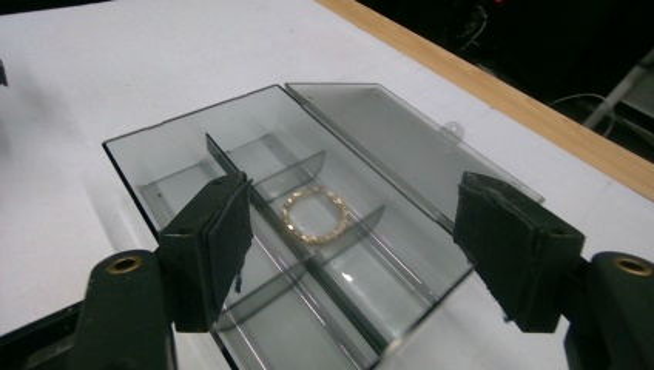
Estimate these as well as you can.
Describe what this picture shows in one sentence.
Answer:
A robot gripper is positioned over an open, clear divided box with a gold ring-shaped piece of jewelry in it, on a white table.
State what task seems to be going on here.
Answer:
The gripper seems to be placing jewelry into a divided box or picking it out.
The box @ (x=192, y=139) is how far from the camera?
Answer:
23.0 cm.
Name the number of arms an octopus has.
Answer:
An octopus has eight arms.
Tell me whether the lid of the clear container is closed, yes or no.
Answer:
No, the lid is open.
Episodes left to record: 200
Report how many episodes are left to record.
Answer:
There are 200 episodes left to record.
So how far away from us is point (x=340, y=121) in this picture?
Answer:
29.8 cm.
